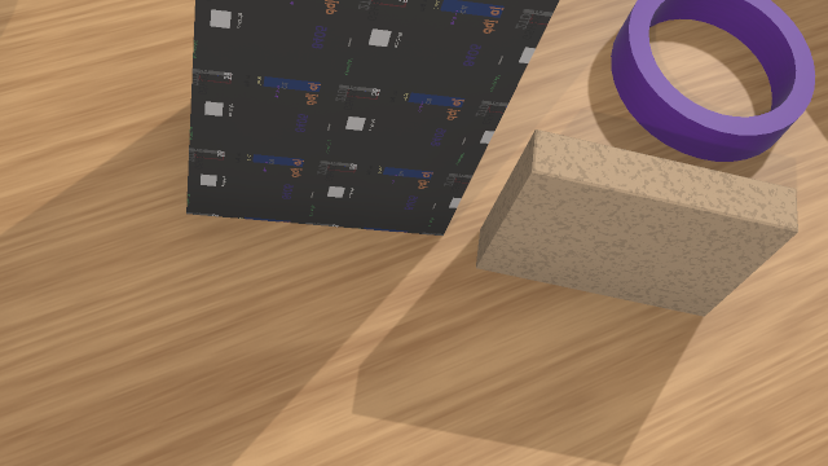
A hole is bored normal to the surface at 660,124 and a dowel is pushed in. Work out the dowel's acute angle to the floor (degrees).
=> about 0 deg
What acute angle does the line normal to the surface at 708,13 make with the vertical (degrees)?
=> about 90 deg
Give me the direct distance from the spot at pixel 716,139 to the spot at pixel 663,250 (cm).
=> about 9.7 centimetres
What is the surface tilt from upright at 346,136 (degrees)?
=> about 0 deg
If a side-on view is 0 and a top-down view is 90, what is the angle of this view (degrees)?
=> about 60 deg
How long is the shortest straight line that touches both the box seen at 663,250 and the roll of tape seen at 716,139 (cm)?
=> about 6.5 centimetres
